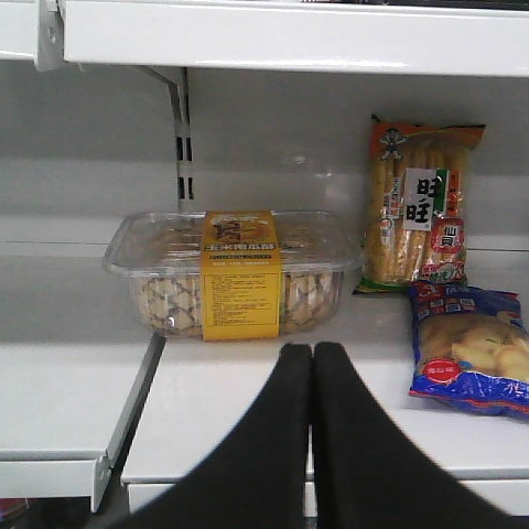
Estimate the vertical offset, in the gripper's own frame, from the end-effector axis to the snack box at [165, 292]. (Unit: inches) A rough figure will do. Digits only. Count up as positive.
-6
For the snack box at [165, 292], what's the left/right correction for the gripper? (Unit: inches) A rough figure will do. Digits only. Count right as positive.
-5
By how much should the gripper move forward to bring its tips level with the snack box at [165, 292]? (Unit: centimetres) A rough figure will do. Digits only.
36
